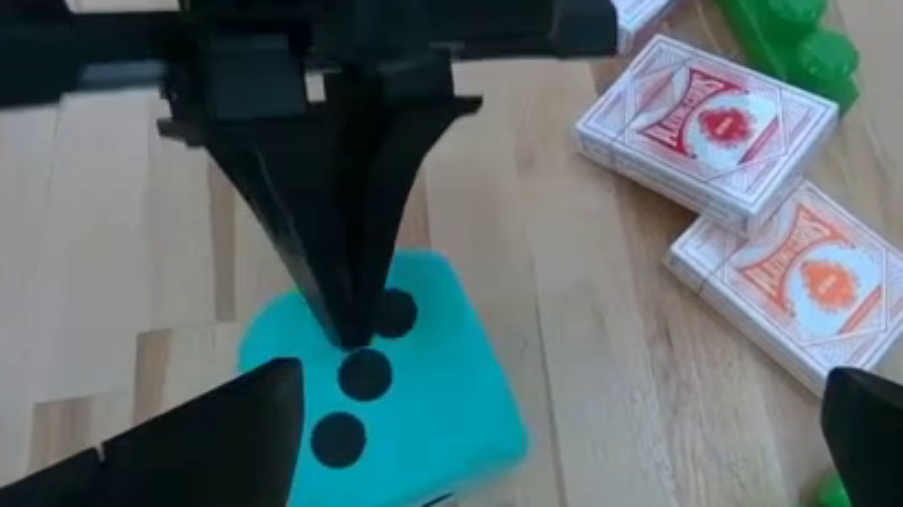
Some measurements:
Operator: In a Ken Burns effect going from the green brick at pixel (771, 3) to the teal dotted die at pixel (415, 424), does the view drift right or left?
Robot: Left.
Operator: When passing the green brick at pixel (771, 3) over to the teal dotted die at pixel (415, 424), does the object travel rightward in the photo?
Robot: No.
Operator: Does `assert z(the teal dotted die at pixel (415, 424)) >= z(the green brick at pixel (771, 3))` pass, with z the distance along the camera's optical axis?
Robot: No.
